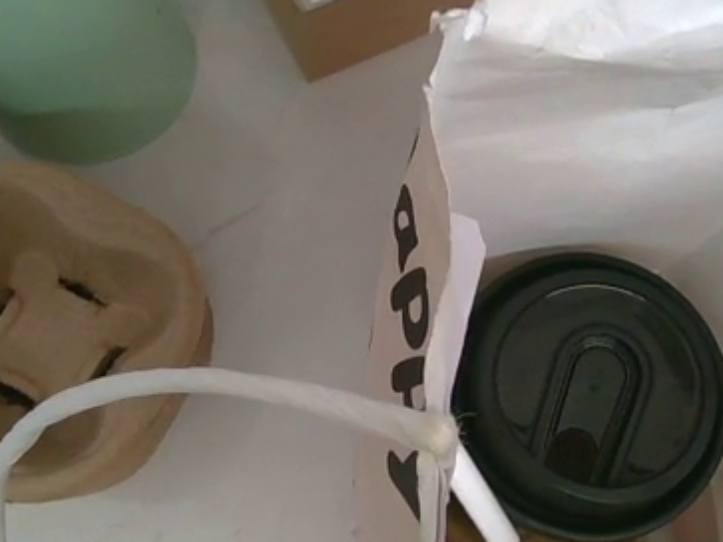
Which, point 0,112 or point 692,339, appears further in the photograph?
point 0,112

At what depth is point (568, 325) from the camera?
22.8 centimetres

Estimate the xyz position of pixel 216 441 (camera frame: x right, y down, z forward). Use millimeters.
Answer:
(-64, 76, 348)

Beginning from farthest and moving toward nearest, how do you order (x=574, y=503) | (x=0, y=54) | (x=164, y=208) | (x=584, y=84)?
(x=164, y=208)
(x=0, y=54)
(x=574, y=503)
(x=584, y=84)

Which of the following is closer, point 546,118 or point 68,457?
point 546,118

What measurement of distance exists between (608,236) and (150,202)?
0.23m

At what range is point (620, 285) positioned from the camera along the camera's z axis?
229mm

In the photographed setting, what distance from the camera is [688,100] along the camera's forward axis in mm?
166

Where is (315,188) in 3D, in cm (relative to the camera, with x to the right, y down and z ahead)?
(-2.2, -3.9, 38.3)

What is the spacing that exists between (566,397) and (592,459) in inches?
0.76

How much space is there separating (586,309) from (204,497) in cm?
19.6

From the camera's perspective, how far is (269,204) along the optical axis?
0.38m

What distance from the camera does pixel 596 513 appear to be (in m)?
0.22

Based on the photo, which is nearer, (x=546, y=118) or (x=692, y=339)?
(x=546, y=118)

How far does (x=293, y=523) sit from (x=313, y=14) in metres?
0.22

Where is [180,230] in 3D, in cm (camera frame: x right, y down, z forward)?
(-8.5, -1.9, 37.8)

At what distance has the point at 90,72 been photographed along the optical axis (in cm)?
32.8

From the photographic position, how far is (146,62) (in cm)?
34.9

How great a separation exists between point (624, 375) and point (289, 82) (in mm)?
243

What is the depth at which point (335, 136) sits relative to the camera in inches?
15.42

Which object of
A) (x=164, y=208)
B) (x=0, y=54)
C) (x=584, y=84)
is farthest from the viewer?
(x=164, y=208)

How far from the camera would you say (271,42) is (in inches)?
16.01

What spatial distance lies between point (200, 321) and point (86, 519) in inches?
4.88
